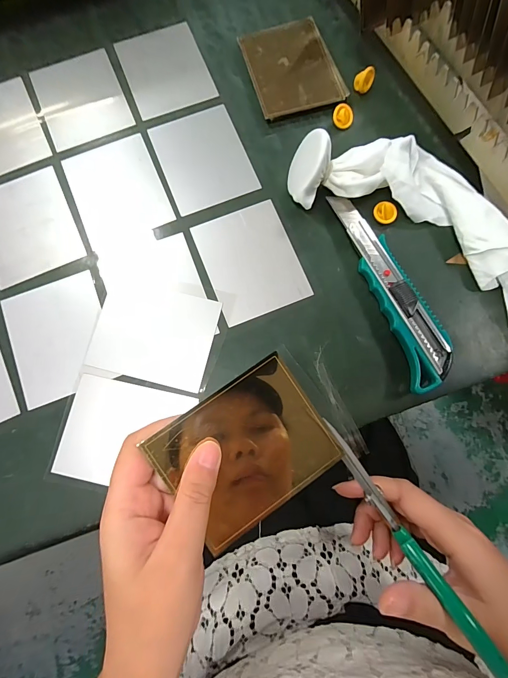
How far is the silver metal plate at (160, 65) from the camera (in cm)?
33.2
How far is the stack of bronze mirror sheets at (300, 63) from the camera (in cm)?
32.6
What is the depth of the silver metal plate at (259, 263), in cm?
28.9
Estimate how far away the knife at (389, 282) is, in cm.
27.7
